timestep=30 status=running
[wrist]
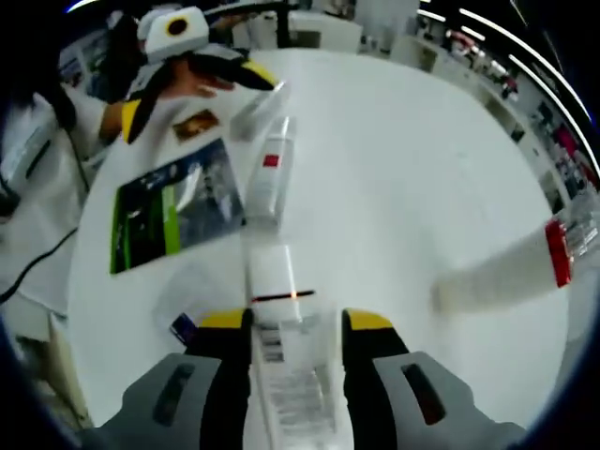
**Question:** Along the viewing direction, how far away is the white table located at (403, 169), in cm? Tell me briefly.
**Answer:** Close to 20.7 centimetres.

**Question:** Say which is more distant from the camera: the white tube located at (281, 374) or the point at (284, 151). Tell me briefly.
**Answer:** The more distant is the point at (284, 151).

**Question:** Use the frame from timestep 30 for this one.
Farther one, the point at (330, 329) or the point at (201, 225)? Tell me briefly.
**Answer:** Probably the point at (201, 225).

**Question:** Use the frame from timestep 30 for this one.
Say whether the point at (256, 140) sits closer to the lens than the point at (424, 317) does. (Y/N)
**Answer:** N.

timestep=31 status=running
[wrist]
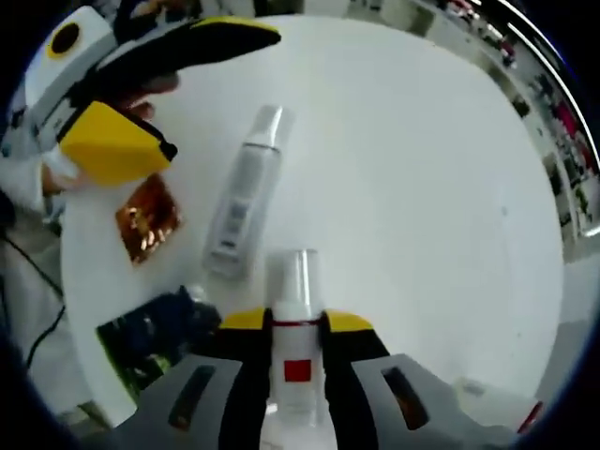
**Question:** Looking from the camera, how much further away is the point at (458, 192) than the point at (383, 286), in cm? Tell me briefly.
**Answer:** 2.3 centimetres behind.

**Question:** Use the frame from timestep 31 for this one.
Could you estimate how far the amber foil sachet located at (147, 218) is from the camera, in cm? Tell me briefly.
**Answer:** About 12.9 centimetres.

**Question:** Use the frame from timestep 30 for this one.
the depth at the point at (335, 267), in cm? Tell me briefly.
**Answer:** Its depth is about 15.4 centimetres.

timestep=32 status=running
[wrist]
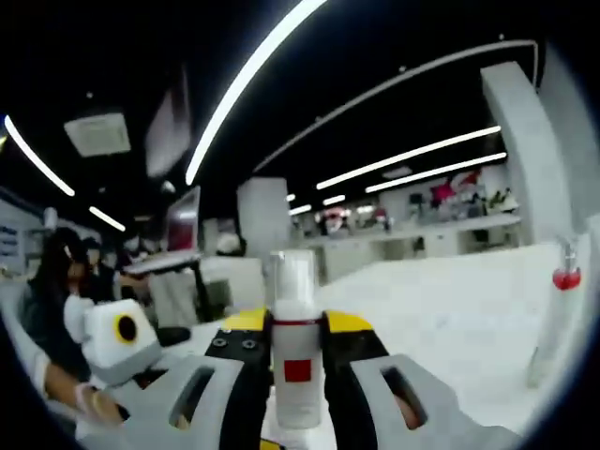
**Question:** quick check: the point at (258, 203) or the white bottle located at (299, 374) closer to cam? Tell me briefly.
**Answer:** The white bottle located at (299, 374) is closer.

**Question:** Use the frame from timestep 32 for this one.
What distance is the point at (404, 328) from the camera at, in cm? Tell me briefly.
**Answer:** About 30.2 centimetres from the camera.

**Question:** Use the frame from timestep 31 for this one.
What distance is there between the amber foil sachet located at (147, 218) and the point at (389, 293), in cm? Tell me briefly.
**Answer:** Straight line: 19.9 centimetres.

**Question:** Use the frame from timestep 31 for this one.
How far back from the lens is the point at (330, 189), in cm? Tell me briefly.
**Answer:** 14.5 centimetres from the camera.

